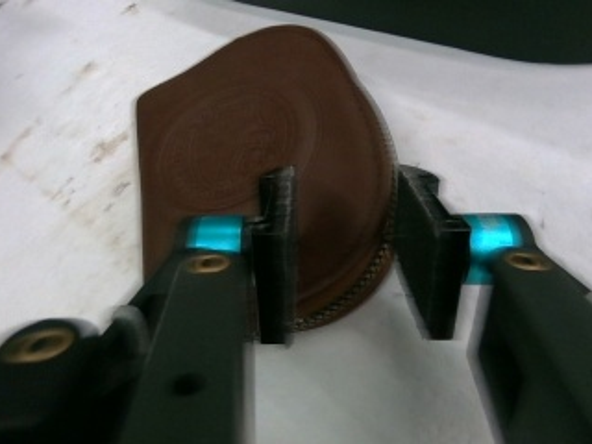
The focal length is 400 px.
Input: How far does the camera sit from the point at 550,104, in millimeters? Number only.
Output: 127
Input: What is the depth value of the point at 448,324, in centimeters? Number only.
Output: 8.4
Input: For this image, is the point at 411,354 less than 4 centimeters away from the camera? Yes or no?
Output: no
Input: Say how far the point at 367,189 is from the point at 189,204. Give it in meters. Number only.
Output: 0.052
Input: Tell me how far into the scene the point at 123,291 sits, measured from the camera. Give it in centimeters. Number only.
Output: 15.4
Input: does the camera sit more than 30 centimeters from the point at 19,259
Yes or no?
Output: no
